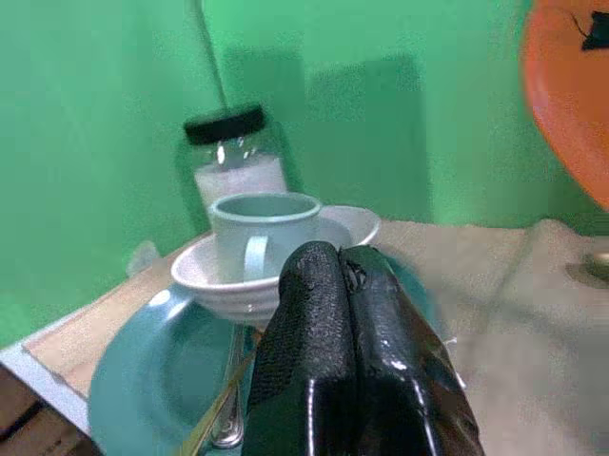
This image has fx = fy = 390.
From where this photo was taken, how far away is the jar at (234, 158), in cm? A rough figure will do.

41 cm

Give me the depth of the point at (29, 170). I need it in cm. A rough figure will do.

36 cm

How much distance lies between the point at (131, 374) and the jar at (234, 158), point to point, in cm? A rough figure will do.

23 cm

